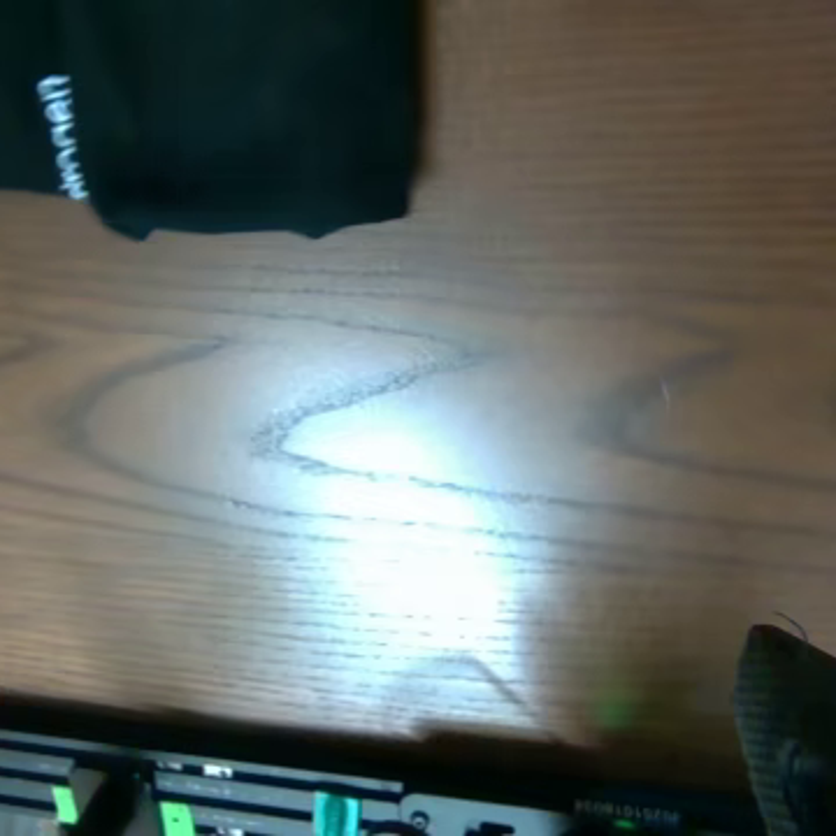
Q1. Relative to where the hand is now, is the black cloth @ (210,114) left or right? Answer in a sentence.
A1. Horizontally, the black cloth @ (210,114) is offset from the gripper to the left.

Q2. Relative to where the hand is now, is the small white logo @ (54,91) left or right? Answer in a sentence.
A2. Horizontally, the small white logo @ (54,91) is offset from the gripper to the left.

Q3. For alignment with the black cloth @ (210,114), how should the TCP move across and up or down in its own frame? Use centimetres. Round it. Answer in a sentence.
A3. The alignment correction needed for the black cloth @ (210,114) in the gripper's own frame is 5 centimetres left and 6 centimetres up.

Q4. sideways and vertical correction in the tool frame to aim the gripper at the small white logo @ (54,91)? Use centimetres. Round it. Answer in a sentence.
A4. The in-plane displacement from the gripper axis to the small white logo @ (54,91) amounts to 12 centimetres left and 6 centimetres up.

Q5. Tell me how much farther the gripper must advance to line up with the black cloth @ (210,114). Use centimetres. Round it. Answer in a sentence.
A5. Measured along the approach axis, the fingertips are short of the black cloth @ (210,114) by 22 centimetres.

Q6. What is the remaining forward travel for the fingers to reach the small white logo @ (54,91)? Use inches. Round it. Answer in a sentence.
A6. To be level with the small white logo @ (54,91), the gripper must still advance 9 inches.

